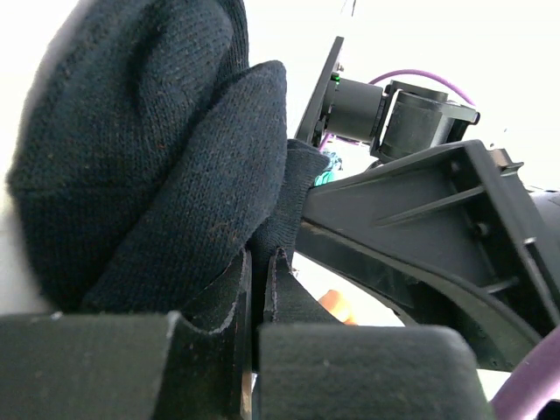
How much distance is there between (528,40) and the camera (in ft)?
1.922

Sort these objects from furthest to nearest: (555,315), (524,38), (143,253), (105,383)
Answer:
(524,38) > (555,315) > (143,253) > (105,383)

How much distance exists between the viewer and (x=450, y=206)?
0.148 metres

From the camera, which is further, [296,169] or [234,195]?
[296,169]

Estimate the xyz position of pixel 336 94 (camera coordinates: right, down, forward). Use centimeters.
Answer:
(6.2, -12.5, 36.4)

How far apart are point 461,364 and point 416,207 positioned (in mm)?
127

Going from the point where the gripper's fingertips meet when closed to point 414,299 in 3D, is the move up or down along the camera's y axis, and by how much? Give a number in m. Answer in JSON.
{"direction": "down", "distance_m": 0.031}

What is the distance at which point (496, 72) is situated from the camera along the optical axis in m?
0.629

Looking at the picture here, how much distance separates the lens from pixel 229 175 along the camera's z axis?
0.364 feet

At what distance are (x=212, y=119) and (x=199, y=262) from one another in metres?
0.046

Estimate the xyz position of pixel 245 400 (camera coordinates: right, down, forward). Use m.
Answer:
(-0.007, 0.041, 0.074)

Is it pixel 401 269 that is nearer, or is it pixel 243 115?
pixel 243 115

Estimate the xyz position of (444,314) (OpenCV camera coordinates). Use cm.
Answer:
(9.3, 5.7, 19.0)

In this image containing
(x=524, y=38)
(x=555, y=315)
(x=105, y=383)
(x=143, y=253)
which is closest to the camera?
(x=105, y=383)

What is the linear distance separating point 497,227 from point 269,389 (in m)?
0.143

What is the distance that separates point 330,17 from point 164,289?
1.079 ft

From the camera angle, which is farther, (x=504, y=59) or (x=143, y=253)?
(x=504, y=59)

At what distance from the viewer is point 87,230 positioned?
9.7 cm

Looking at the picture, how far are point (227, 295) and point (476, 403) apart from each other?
68mm

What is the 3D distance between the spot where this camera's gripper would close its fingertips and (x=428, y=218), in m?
0.074

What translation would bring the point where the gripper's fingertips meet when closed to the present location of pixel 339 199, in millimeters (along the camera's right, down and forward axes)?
(33, -23, 3)

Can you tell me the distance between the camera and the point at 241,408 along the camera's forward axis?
0.241 ft

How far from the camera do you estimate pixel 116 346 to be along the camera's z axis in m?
0.031

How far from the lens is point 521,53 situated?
602 mm

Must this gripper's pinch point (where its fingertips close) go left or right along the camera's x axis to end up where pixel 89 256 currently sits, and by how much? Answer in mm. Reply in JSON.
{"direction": "left", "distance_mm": 50}

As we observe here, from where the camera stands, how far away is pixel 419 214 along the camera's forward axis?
149 millimetres

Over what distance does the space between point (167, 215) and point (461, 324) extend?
168mm
